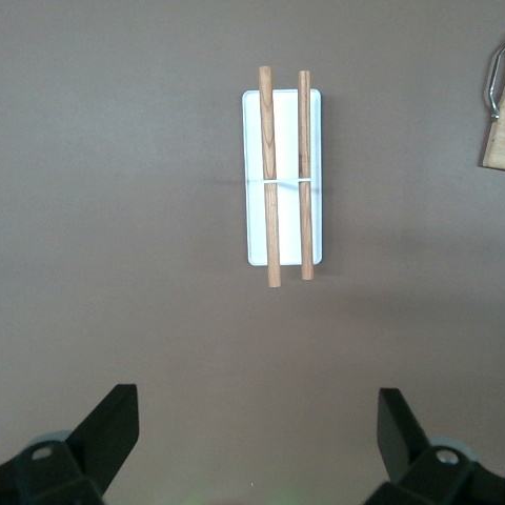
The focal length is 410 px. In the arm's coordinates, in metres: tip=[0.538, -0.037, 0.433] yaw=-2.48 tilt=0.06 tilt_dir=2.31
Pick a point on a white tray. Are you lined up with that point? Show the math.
White tray: pixel (288, 194)
Spot straight below the gripper: (274, 270)
Offset right in the picture ≈ 0.019 m
Offset up in the picture ≈ 0.088 m
Picture right, in the arm's axes = (cos(yaw), sin(yaw)) = (cos(-2.48), sin(-2.48)) = (-0.789, -0.614)
Picture up, in the arm's axes = (-sin(yaw), cos(yaw)) = (0.614, -0.789)
Move = offset right × picture right + offset up × picture up = 0.019 × (-0.789, -0.614) + 0.088 × (0.614, -0.789) = (0.039, -0.081) m
Goal = tip + move = (0.538, -0.037) + (0.039, -0.081) = (0.577, -0.118) m
Distance to move = √(0.039² + (-0.081)²) = 0.090 m
Lined up (within 0.02 m)? 0.090 ≥ 0.02, so no
